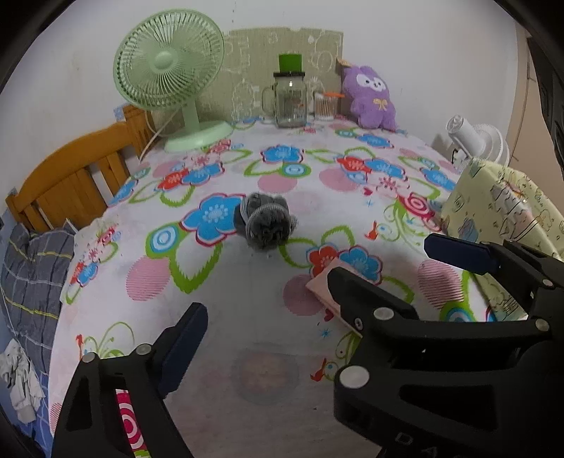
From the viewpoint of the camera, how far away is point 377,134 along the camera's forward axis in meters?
0.440

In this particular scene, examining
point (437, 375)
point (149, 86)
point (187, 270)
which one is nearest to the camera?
point (437, 375)

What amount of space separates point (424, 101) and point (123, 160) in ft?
3.453

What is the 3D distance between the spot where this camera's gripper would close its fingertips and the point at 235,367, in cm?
6.1

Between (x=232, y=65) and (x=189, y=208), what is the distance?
459 mm

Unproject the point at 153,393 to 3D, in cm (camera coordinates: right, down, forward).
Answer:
(-4.1, 4.6, 4.7)

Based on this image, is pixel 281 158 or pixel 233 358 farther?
pixel 281 158

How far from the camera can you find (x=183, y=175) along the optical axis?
0.322m

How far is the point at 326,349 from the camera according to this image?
0.139 meters

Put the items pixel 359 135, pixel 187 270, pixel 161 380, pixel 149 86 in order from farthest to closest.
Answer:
pixel 359 135 > pixel 149 86 > pixel 187 270 > pixel 161 380

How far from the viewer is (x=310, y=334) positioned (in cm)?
14.8

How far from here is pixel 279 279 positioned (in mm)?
182

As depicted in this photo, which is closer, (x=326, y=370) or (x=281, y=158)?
(x=326, y=370)

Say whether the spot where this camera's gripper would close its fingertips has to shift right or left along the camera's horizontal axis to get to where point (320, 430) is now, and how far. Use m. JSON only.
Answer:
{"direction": "right", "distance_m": 0.024}

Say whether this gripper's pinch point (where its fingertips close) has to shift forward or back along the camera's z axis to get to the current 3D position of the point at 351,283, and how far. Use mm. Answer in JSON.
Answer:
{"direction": "back", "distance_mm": 42}

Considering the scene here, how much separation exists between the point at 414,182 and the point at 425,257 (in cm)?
15.7

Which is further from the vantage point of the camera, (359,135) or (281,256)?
(359,135)

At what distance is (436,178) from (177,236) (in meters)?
0.409

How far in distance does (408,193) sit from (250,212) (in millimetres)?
221

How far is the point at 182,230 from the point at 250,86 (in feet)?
1.593

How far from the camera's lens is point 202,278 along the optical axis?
7.28 inches

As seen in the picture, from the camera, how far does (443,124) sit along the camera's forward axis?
1.974ft

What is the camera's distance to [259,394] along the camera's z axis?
119mm

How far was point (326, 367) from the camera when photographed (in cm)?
13.1

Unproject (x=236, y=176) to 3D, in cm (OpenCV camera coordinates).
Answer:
(-7.0, -10.2, 30.3)

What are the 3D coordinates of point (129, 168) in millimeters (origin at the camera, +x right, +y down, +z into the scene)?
(-501, -251, 538)

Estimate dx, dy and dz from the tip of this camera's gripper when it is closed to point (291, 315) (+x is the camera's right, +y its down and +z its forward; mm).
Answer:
(5, 18, 28)
